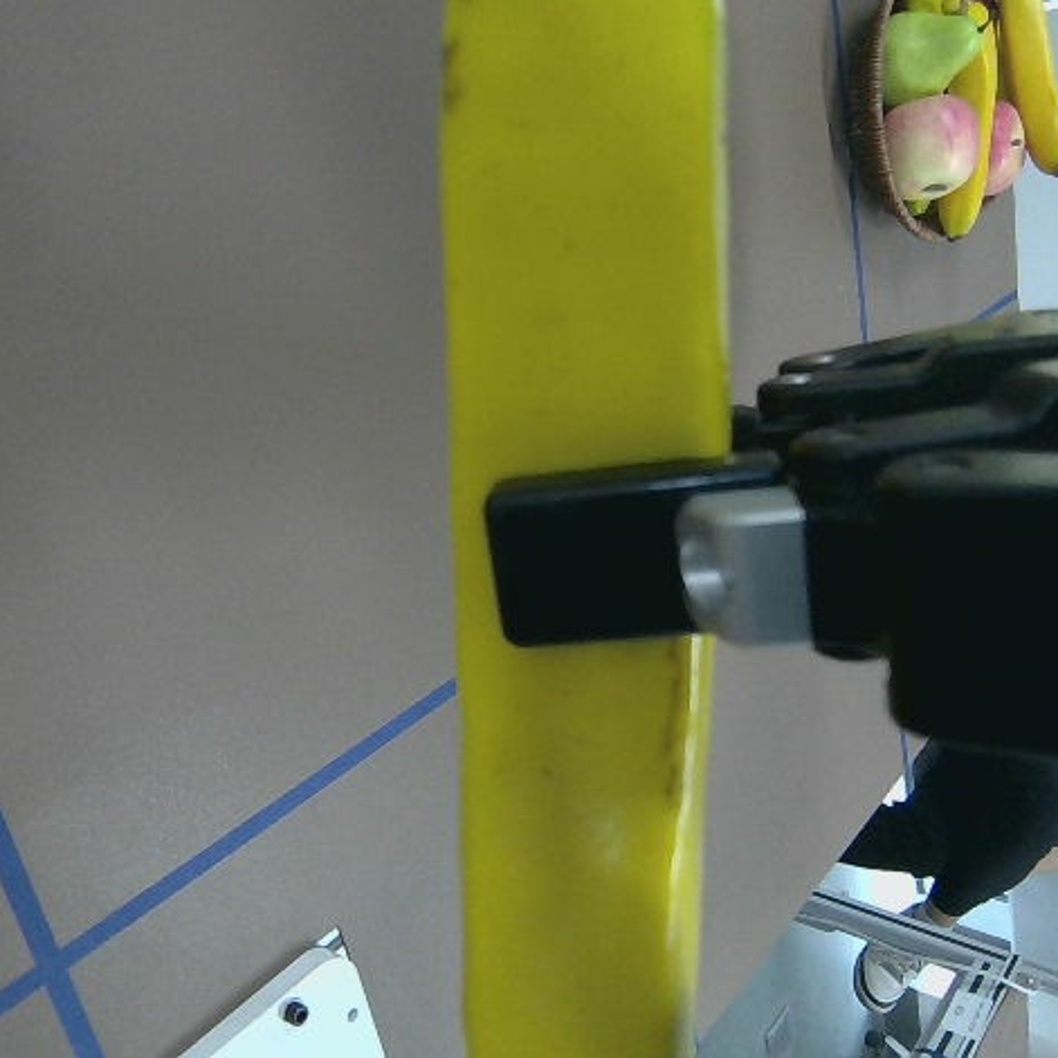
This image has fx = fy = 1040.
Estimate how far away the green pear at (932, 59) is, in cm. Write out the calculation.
Real size ≈ 6.6 cm
Edge pixels: (883, 59), (971, 59)
Apparent size = 971 - 883 = 88 px
Distance = focal length · real size / apparent size = 1040 · 6.6 / 88 = 78.0 cm
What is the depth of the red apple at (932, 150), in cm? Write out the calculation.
Real size ≈ 8.0 cm
Edge pixels: (932, 97), (932, 198)
Apparent size = 198 - 97 = 101 px
Distance = focal length · real size / apparent size = 1040 · 8.0 / 101 = 82.4 cm
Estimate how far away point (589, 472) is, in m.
0.13
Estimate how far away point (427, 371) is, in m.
0.56
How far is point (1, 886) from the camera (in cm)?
41.6
